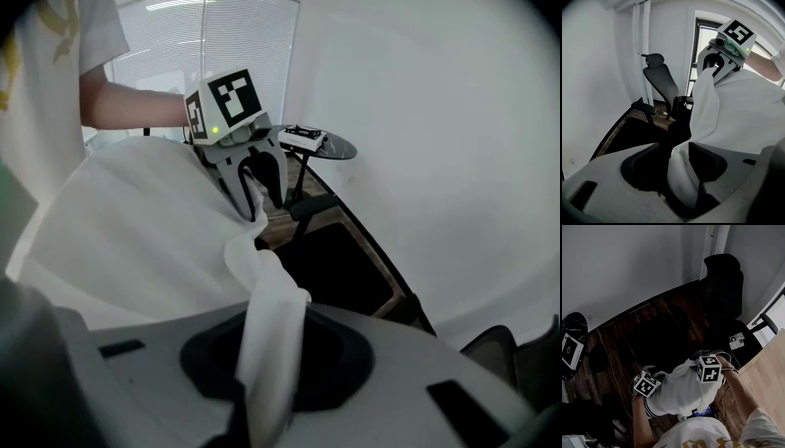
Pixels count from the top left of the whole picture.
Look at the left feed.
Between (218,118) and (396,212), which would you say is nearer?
(218,118)

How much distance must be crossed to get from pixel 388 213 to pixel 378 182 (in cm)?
29.6

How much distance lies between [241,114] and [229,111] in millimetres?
13

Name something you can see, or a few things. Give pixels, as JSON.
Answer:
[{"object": "cloth", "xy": [268, 340]}]

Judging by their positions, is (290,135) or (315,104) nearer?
(290,135)

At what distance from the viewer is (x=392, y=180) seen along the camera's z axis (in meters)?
1.053

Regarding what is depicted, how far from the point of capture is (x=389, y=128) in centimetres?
93.0

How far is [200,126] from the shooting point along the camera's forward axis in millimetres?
123

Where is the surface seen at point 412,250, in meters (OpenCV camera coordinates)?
(1.113, 0.215, 0.987)

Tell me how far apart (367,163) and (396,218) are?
1.869ft

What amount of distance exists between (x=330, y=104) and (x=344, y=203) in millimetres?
1161

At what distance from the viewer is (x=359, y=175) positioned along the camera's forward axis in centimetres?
134.4

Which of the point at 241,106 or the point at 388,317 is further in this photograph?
the point at 388,317

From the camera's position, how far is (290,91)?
1654 mm

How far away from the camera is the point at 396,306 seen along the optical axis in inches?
15.45

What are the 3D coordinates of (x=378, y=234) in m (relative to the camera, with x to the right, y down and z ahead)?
(0.962, 0.099, 1.292)

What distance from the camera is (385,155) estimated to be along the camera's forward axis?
41.09 inches

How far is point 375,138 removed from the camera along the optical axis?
1.072 metres
